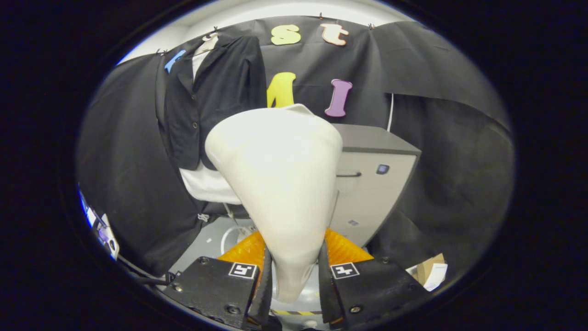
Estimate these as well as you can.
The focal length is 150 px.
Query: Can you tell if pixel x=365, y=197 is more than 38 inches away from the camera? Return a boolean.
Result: false
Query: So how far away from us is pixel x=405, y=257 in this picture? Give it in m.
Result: About 0.651 metres.
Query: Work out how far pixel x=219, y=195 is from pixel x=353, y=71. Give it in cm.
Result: Around 108.1 centimetres.
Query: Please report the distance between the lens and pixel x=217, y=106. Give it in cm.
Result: Close to 39.9 centimetres.
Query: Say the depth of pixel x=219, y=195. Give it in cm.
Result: 55.3 centimetres from the camera.
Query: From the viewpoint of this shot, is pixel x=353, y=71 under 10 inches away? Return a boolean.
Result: false
